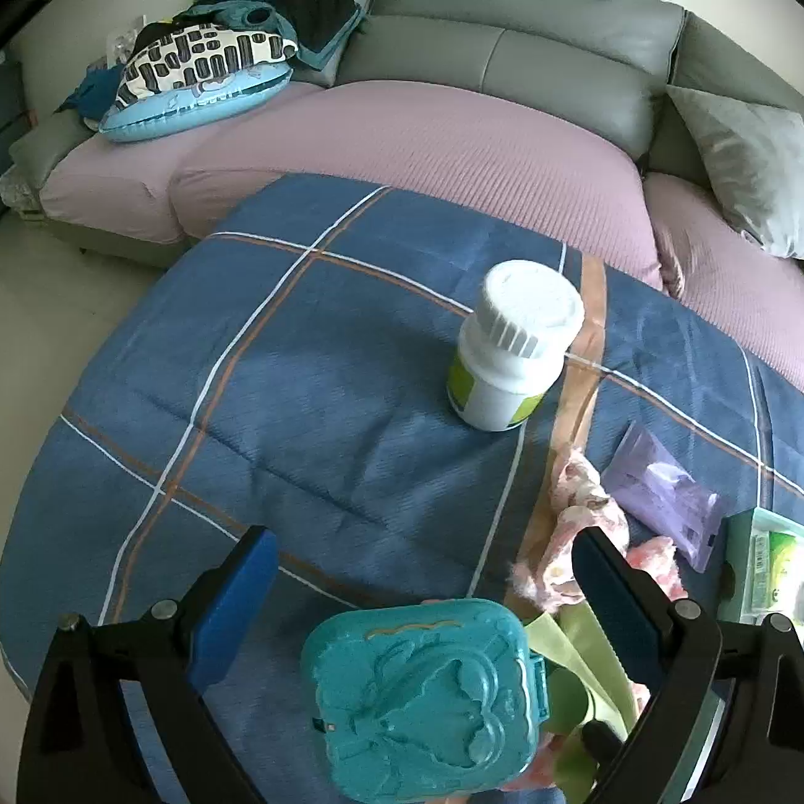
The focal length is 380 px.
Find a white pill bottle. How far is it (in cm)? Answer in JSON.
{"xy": [529, 313], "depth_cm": 15.6}
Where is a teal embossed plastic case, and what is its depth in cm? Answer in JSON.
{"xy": [432, 699], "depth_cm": 10.0}
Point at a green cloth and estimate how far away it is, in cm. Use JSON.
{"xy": [566, 645], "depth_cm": 15.7}
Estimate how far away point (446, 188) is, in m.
0.370
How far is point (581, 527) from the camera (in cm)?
16.5
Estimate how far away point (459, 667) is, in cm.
10.6
